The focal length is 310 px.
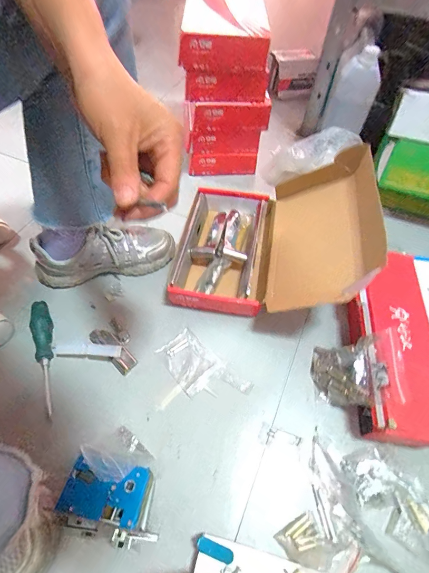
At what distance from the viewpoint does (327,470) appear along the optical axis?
0.402m

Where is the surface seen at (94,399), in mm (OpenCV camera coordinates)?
(-178, 168, 452)

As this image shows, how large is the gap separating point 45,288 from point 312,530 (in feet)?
1.787

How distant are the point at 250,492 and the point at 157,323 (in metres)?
0.281

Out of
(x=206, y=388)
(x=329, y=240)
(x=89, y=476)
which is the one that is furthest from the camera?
(x=329, y=240)

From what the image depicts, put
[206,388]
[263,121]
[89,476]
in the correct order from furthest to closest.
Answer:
[263,121] > [206,388] > [89,476]

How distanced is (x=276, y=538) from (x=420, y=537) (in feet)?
0.571

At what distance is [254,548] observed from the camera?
366 mm

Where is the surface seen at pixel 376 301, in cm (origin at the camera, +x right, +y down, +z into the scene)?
(25.3, 2.3, 47.8)

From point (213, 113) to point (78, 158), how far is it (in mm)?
325

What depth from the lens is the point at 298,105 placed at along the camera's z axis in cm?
85.2

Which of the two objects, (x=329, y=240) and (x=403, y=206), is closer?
(x=329, y=240)

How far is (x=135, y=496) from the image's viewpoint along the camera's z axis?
1.141 feet

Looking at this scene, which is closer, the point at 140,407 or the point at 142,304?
the point at 140,407

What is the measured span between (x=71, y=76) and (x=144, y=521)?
0.443m

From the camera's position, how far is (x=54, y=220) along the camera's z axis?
1.476ft

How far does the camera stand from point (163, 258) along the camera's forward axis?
568 mm

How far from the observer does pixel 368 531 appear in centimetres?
37.0

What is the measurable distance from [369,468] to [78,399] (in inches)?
16.37

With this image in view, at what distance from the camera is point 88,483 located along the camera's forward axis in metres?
0.350

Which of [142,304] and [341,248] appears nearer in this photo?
[341,248]

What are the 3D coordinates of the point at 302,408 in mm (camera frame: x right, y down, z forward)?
(131, 181, 452)

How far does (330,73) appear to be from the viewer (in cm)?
70.3
